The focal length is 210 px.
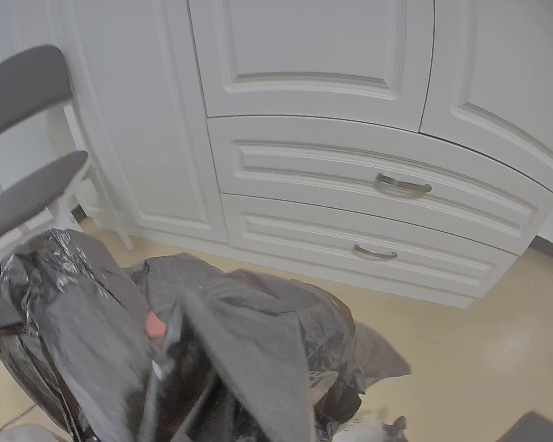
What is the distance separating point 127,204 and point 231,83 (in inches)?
22.41

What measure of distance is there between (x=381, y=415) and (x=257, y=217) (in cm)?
56.1

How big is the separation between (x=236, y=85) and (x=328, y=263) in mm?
473

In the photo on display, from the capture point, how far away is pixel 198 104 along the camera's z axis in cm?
38.9

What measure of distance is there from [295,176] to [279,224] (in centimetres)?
13.8

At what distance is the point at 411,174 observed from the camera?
373mm

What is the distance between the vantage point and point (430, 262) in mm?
467

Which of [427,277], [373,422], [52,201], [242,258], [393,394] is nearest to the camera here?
[52,201]

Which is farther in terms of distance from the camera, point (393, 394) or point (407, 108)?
point (393, 394)

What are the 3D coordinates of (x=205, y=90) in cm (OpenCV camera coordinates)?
(-12.8, -26.4, 36.8)

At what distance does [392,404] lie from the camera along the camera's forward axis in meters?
0.338

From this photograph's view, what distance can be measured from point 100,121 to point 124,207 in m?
0.333

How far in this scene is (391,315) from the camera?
0.530 m

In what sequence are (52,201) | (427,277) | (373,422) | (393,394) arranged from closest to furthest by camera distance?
1. (52,201)
2. (373,422)
3. (393,394)
4. (427,277)

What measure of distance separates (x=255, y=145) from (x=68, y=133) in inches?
26.94

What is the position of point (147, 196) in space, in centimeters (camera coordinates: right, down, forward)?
(-40.5, -9.0, 59.0)

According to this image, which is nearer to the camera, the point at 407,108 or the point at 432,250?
the point at 407,108

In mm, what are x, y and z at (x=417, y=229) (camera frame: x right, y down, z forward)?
(317, 9, 432)

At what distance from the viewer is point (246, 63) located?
0.328 metres

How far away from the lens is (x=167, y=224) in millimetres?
649

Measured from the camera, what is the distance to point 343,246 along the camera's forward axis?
518 millimetres

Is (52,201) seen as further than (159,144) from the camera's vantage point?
No

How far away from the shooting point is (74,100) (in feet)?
1.319
